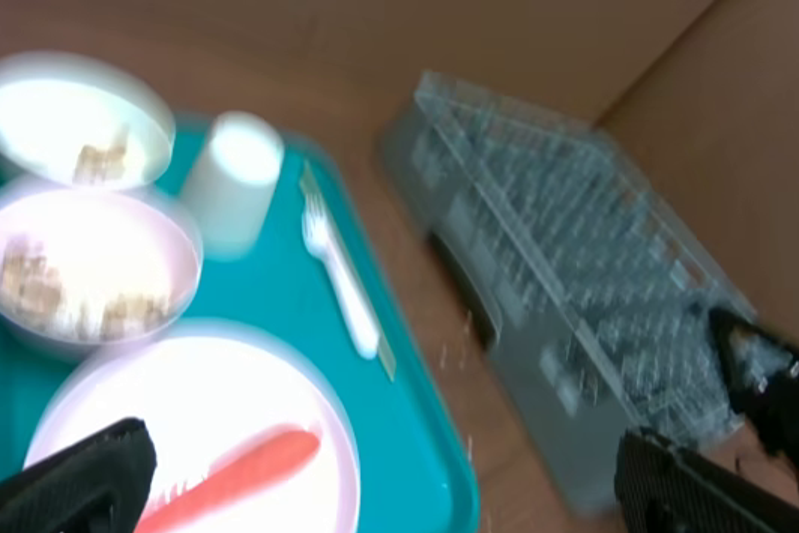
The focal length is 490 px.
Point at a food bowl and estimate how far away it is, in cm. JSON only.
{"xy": [89, 254], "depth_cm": 33.3}
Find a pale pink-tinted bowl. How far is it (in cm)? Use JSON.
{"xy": [62, 216], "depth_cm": 31.9}
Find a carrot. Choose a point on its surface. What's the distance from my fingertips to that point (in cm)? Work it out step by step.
Where the fingertips would meet: at (381, 444), depth: about 9.5 cm
Carrot: at (275, 458), depth: about 29.7 cm
Forward = object depth - fingertip depth = 29.7 - 9.5 = 20.2 cm
Right of the fingertips: about -6.7 cm
Down from the fingertips: about 8.0 cm
Straight-line distance = sqrt(forward^2 + right^2 + down^2) = sqrt(20.2^2 + (-6.7)^2 + 8.0^2) = 22.7 cm
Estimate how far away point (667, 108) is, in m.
0.93
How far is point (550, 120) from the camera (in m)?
0.95
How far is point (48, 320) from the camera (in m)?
0.28
